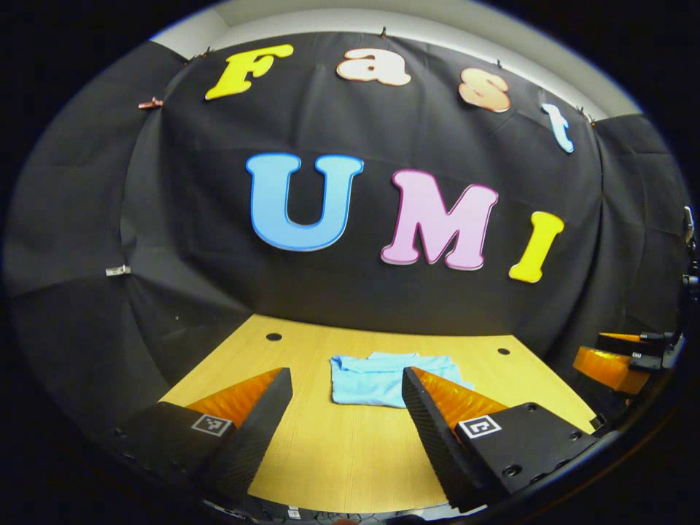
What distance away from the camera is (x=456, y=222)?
63.6 cm

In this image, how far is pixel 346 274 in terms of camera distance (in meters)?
0.71

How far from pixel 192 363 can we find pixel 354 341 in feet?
2.08

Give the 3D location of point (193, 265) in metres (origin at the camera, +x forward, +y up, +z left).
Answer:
(0.686, -0.009, 0.540)

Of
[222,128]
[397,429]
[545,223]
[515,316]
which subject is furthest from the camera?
[515,316]

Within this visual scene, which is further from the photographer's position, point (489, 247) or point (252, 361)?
point (489, 247)

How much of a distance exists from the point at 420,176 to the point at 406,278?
0.35m

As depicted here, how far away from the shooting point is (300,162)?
1.917 ft

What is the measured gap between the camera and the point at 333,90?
0.51 m

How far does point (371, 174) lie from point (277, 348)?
25.14 inches

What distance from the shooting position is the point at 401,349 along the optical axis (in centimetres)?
73.8

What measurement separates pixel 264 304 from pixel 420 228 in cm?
58.6

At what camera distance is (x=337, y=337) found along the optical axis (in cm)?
79.1

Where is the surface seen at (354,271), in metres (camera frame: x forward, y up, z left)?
(0.708, -0.031, -0.014)

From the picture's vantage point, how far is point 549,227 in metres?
0.63

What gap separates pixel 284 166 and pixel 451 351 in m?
0.87

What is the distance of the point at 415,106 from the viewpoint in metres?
0.52

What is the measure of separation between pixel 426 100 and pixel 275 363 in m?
0.97

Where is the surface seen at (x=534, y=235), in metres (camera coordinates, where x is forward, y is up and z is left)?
(0.641, 0.113, -0.653)

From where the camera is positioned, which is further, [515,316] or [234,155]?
[515,316]

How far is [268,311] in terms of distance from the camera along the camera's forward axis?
79.5 centimetres

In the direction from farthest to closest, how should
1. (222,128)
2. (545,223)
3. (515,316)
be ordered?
(515,316) > (545,223) > (222,128)
